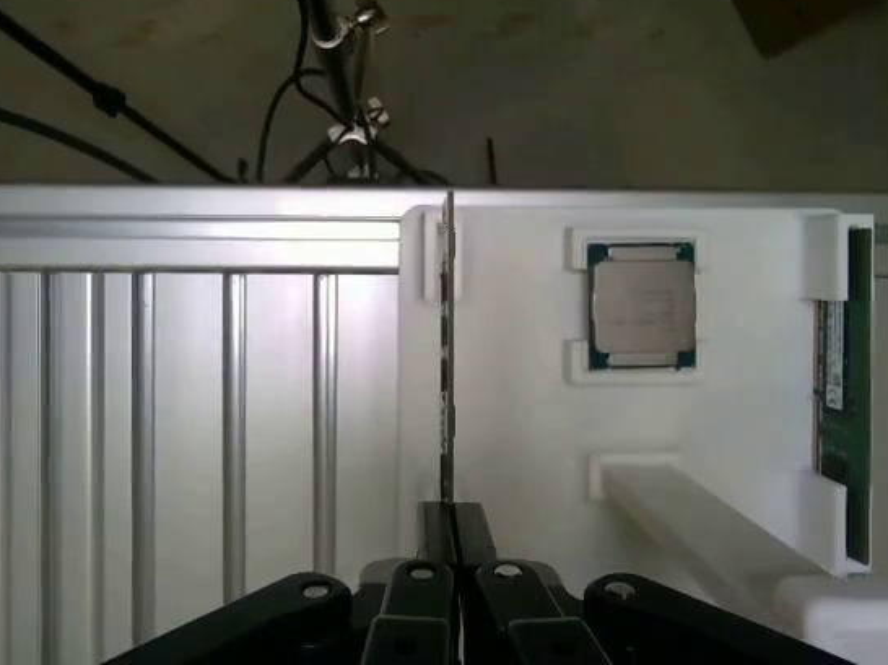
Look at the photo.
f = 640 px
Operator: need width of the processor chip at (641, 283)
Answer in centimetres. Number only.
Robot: 4.4
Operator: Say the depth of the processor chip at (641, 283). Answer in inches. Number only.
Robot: 10.3
